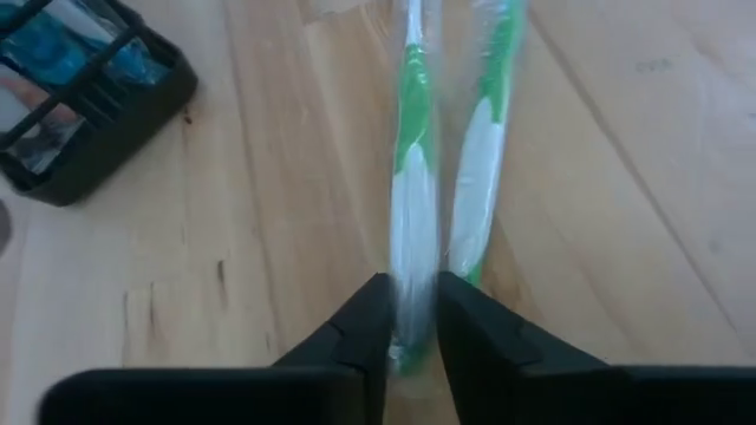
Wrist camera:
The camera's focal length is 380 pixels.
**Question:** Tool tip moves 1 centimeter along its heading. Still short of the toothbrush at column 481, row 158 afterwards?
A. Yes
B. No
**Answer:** A

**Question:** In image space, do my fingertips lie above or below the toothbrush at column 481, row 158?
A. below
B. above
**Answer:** A

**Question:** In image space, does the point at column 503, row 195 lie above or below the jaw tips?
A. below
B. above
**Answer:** B

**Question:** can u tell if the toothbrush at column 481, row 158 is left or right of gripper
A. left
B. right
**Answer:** B

